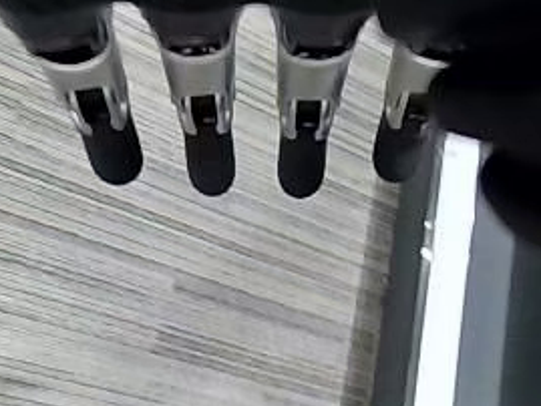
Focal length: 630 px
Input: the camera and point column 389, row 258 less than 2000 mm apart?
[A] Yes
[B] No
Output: [A] Yes
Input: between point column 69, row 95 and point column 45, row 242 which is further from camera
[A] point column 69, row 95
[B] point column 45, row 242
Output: [B] point column 45, row 242
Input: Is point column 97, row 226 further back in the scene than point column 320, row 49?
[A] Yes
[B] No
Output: [A] Yes
